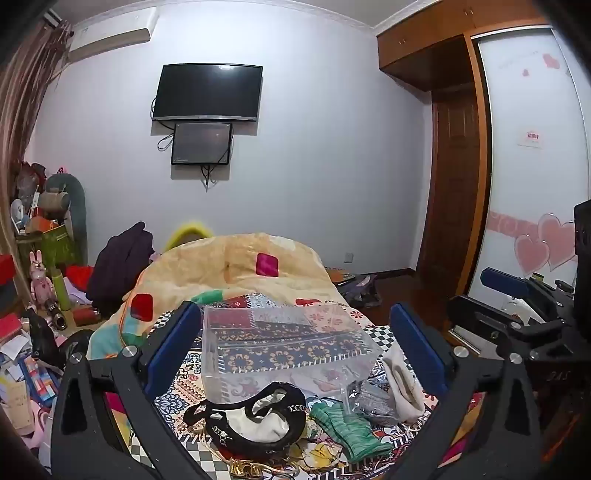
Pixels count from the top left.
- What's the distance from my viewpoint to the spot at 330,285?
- 86.6 centimetres
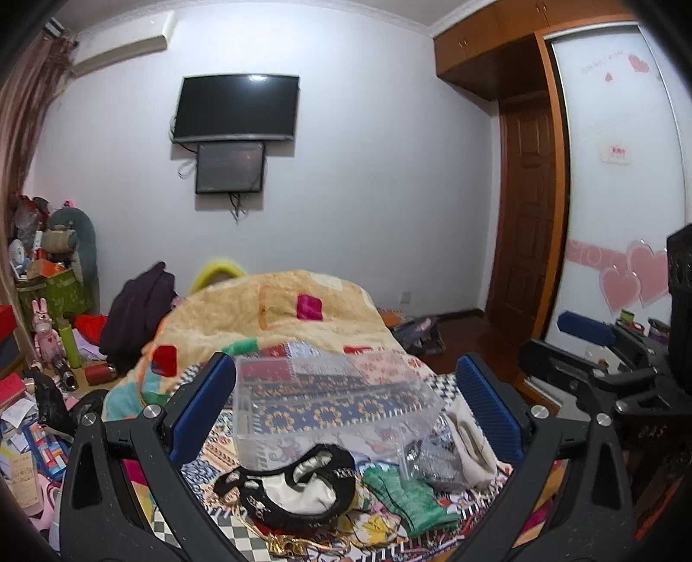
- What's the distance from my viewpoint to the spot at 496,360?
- 157.2 centimetres
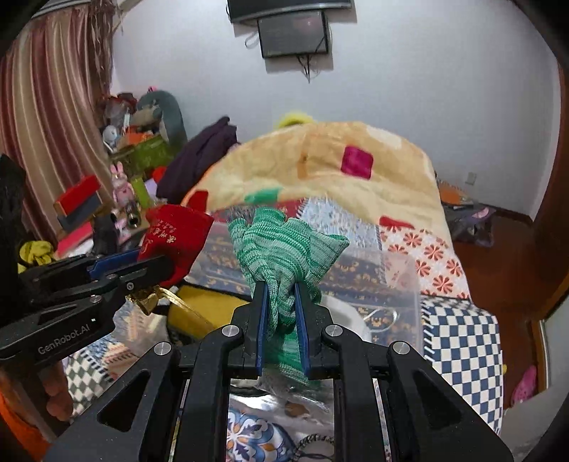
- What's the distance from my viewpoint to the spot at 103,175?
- 128.3 centimetres
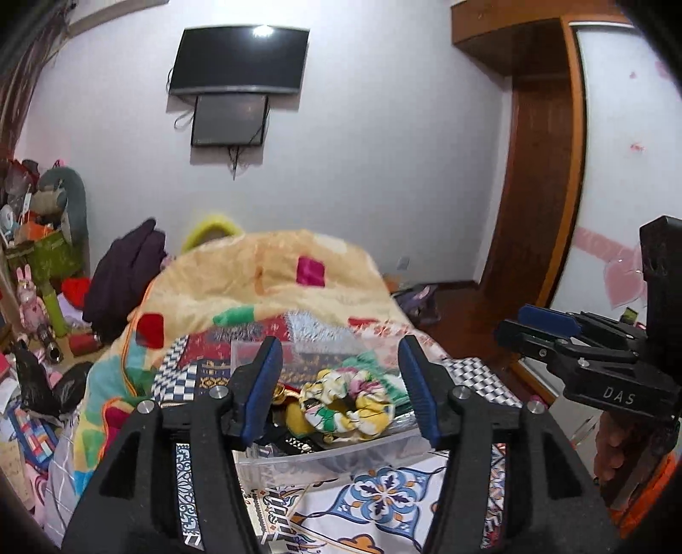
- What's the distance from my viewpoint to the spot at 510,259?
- 184.3 centimetres
